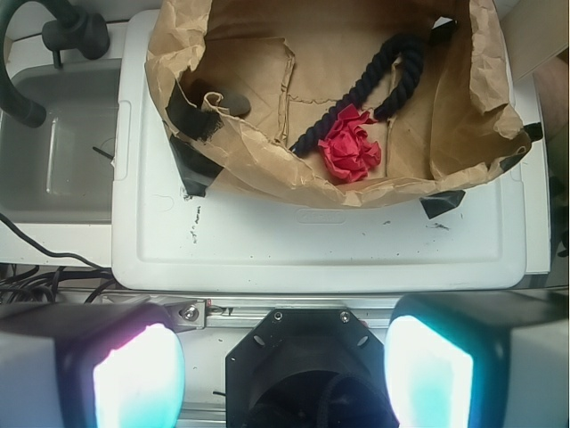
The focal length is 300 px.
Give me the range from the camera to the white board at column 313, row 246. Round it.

28 cm

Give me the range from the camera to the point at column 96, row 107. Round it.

31 cm

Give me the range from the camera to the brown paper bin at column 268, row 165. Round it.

17 cm

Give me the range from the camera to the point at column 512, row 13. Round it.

26 cm

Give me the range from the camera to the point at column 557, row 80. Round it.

28 cm

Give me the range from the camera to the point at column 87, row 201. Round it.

31 cm

